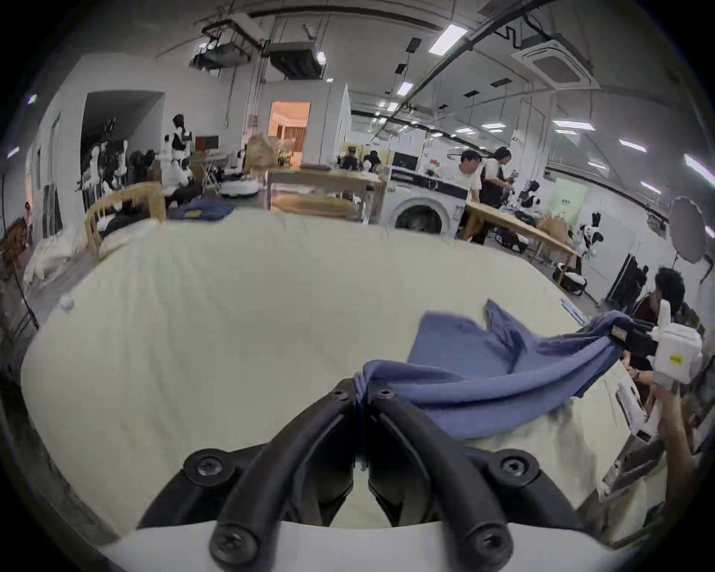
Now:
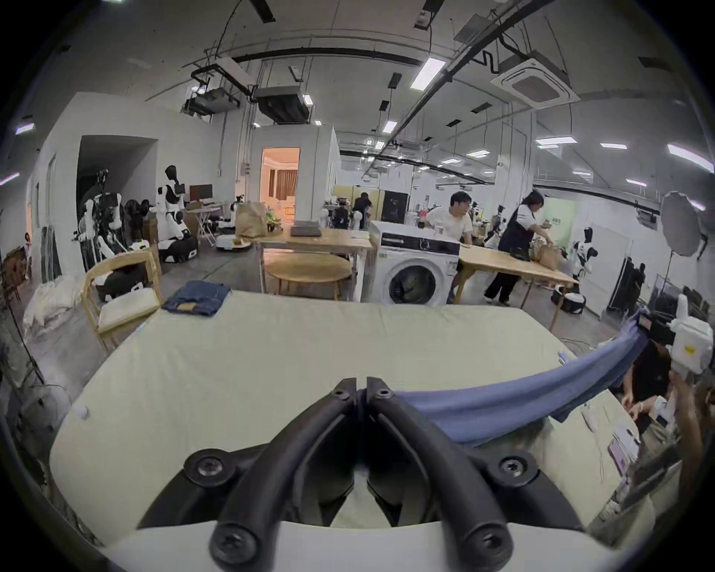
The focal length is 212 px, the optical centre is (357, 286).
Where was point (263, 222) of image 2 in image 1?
[274, 153]
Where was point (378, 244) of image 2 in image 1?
[387, 180]
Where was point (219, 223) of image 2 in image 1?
[225, 171]
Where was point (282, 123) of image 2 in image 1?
[293, 78]
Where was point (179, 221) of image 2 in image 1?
[184, 168]
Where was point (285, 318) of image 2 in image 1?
[292, 225]
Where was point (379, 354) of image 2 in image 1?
[386, 256]
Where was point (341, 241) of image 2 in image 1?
[350, 176]
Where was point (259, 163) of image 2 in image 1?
[268, 117]
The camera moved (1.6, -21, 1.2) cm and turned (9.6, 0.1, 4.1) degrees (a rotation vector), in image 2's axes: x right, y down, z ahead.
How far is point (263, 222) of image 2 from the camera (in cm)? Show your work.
Same point in image 1: (274, 153)
Lens distortion: too large to triangulate
Depth ≈ 130.8 cm
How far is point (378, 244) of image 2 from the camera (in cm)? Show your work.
Same point in image 1: (387, 180)
Lens distortion: too large to triangulate
Depth ≈ 133.3 cm
